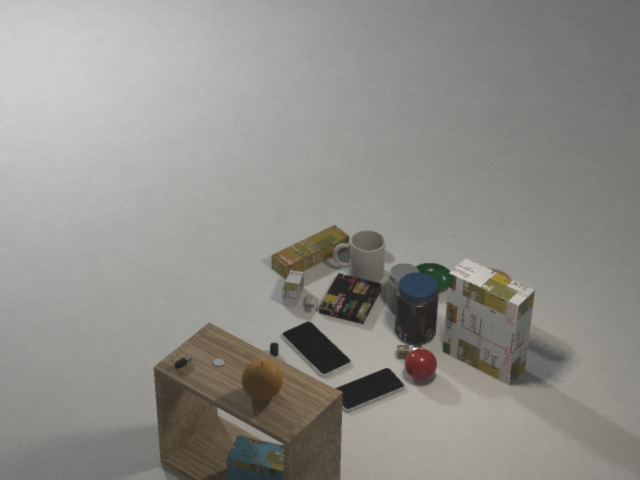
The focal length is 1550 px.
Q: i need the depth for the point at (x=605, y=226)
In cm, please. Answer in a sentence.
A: The point at (x=605, y=226) lies at roughly 356 cm from the camera.
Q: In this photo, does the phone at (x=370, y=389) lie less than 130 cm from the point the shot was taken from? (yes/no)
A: No
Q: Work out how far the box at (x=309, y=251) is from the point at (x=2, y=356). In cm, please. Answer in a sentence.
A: The actual distance between the box at (x=309, y=251) and the point at (x=2, y=356) is close to 70 cm.
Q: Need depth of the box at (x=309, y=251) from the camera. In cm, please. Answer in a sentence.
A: The range from the camera to the box at (x=309, y=251) is 341 cm.
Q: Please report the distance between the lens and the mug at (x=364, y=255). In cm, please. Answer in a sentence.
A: From the look of it, the mug at (x=364, y=255) is 334 cm from the camera.
